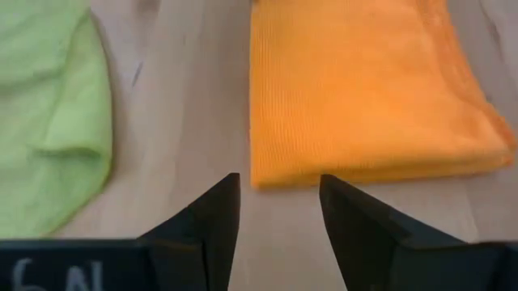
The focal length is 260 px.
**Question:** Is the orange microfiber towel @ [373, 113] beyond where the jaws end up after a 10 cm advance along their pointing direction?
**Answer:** no

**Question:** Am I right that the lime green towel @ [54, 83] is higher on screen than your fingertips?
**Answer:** yes

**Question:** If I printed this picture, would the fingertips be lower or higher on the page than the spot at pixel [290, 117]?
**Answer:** lower

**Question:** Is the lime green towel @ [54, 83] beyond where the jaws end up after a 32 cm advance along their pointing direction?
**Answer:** no

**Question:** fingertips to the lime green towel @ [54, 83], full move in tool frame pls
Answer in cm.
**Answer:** left by 18.7 cm, up by 2.8 cm, forward by 13.2 cm

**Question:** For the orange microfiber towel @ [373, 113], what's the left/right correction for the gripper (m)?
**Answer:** right by 0.061 m

